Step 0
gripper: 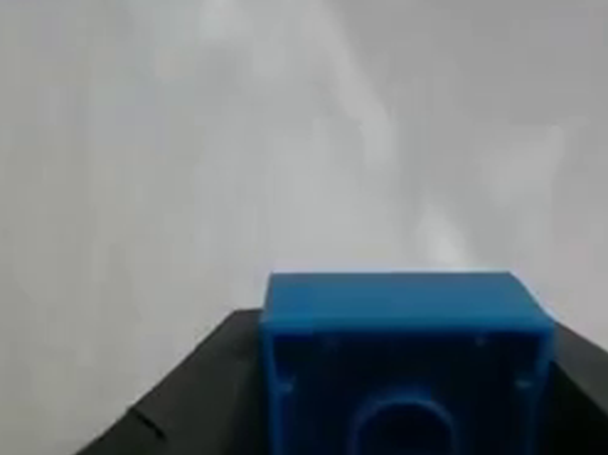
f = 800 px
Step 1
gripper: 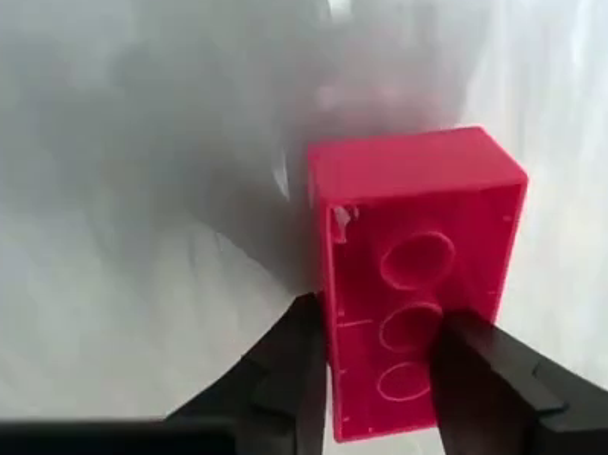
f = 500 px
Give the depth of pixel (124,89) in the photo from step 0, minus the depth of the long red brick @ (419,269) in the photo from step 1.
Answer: 0.098 m.
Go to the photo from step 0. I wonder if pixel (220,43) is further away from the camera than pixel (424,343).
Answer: Yes.
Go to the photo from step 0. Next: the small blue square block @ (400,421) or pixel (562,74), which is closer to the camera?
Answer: The small blue square block @ (400,421).
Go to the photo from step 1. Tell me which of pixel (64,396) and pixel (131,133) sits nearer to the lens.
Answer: Pixel (131,133).
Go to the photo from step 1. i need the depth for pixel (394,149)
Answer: About 0.085 m.
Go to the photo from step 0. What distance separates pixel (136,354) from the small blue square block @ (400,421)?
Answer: About 0.084 m.
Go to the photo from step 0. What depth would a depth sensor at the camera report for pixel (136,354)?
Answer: About 0.160 m.
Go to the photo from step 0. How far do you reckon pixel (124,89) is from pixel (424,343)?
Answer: About 0.117 m.
